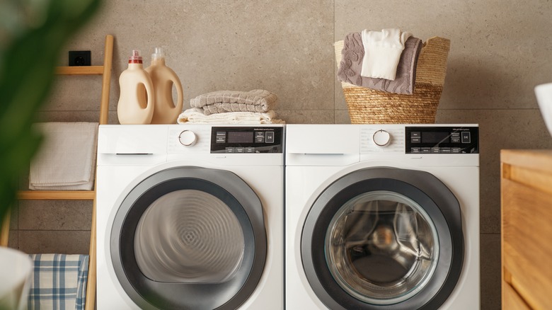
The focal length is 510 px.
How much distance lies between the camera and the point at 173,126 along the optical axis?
183 cm

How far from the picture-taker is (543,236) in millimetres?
760

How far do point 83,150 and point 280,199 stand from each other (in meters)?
1.16

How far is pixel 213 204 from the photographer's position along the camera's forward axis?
1.77m

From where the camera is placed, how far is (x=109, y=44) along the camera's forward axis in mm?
2494

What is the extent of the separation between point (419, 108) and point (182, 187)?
914 millimetres

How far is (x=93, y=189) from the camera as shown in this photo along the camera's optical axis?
2.43m

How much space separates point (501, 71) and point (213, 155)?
1459 millimetres

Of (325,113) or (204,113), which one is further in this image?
(325,113)

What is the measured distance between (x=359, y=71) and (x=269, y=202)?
1.91 ft

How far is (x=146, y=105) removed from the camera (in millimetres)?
2008

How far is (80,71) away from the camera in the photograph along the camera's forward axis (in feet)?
8.11

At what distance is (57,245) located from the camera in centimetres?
258

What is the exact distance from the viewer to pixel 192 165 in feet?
5.91

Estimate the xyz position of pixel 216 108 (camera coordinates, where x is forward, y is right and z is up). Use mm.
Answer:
(2006, -235, 182)

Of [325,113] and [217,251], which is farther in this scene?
[325,113]

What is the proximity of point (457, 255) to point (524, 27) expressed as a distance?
4.22ft

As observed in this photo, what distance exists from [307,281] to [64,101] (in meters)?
1.59

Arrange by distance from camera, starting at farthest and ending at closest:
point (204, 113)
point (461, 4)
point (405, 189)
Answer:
point (461, 4) > point (204, 113) > point (405, 189)

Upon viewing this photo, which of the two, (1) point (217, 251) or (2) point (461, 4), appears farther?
(2) point (461, 4)

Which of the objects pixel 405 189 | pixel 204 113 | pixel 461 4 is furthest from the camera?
pixel 461 4

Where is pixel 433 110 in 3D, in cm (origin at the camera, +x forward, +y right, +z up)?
(196, 60, 17)

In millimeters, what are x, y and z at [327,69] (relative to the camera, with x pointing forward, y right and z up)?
(2457, 246, 410)
